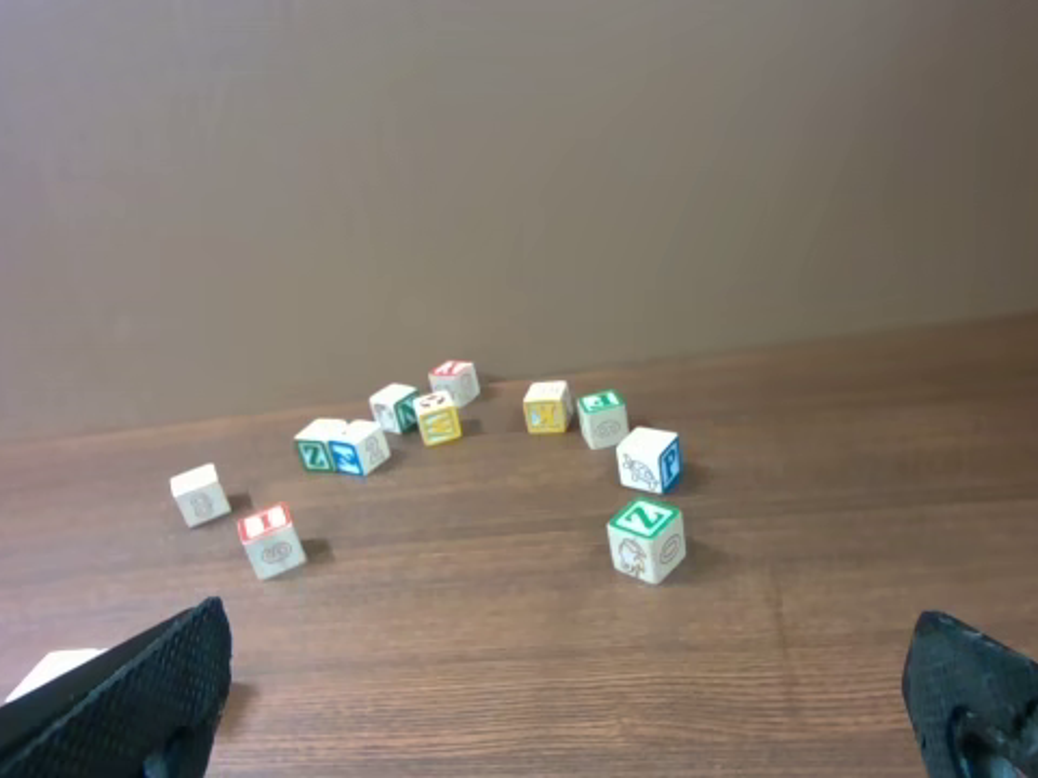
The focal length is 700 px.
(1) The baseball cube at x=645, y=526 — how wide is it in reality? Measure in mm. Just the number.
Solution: 39
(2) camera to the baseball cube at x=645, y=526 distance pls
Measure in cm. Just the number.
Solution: 36.9
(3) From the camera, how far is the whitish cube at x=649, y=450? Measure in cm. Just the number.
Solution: 43.7
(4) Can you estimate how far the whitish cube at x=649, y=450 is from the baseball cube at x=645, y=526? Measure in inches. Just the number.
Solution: 3.0
